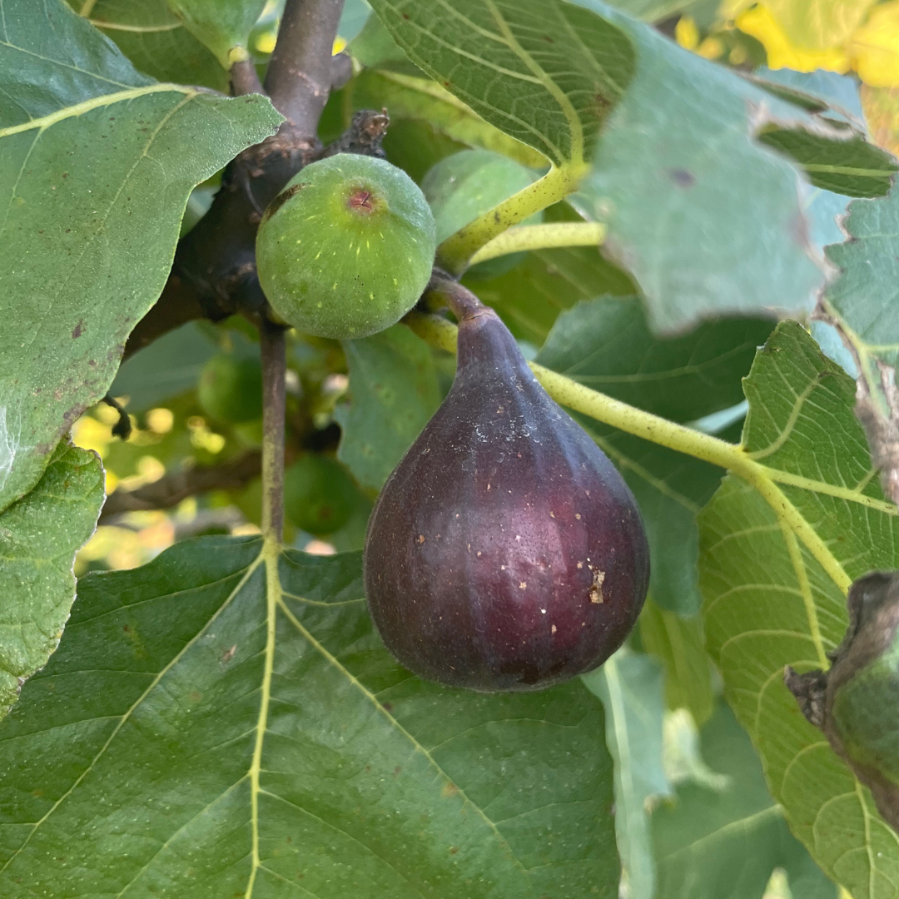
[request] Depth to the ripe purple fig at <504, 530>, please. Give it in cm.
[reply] 20.8 centimetres
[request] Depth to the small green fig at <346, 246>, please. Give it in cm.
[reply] 21.5 centimetres
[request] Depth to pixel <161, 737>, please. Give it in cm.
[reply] 24.0 centimetres
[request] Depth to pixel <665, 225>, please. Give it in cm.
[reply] 16.0 centimetres
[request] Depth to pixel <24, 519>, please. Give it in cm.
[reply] 21.0 centimetres
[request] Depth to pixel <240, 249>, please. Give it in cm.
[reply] 25.4 centimetres
